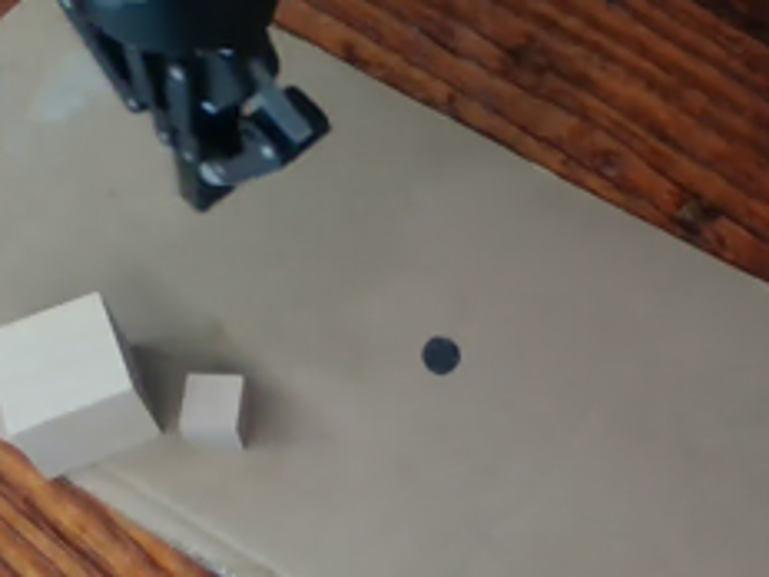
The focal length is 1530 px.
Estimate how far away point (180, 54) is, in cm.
56.5
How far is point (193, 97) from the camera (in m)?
0.577
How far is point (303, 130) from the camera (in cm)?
57.1
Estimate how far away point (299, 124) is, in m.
0.571
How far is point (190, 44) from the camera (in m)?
0.535
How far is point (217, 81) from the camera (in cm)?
56.4
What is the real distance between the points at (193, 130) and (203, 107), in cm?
1.2
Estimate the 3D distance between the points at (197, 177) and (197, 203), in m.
0.018
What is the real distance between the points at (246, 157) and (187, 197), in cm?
7.9
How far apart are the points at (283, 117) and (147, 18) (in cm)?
6.6
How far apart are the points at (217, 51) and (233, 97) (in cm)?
2.2
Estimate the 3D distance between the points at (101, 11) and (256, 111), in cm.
6.9
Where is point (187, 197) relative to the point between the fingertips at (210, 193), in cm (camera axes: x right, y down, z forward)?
-0.7, 0.2, -1.0
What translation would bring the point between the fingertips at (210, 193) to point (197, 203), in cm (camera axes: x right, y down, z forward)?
-0.2, 0.5, -1.4
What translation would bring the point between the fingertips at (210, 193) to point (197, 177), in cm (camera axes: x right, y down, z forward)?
0.1, -0.6, -2.8
